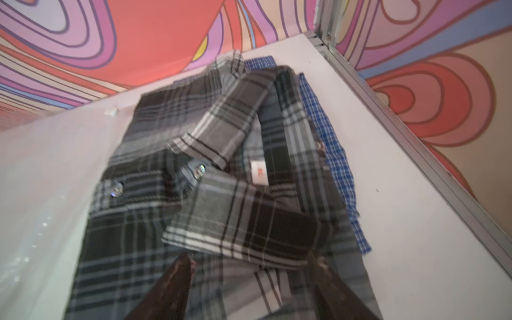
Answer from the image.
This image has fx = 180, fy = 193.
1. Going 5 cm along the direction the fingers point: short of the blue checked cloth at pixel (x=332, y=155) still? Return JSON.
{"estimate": true}
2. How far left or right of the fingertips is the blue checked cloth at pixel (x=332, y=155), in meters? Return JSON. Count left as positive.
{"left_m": -0.085}
